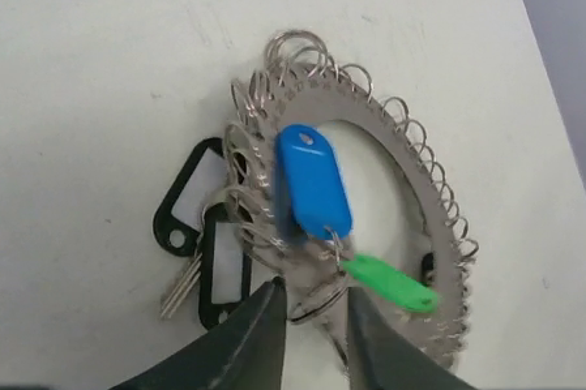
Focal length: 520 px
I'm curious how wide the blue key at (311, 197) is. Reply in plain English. The blue key at (311, 197) has a width of 1.0 in.
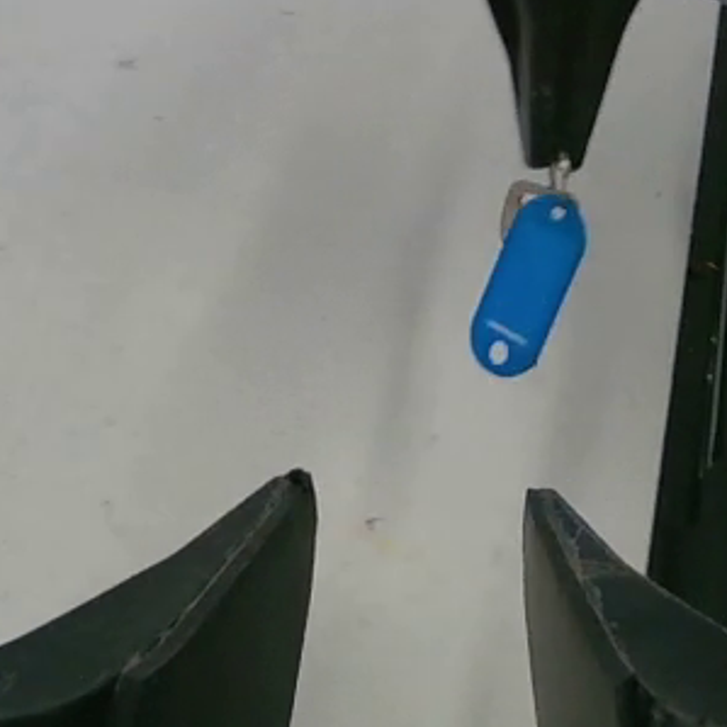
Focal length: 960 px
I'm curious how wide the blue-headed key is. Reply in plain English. The blue-headed key has a width of 0.7 in.
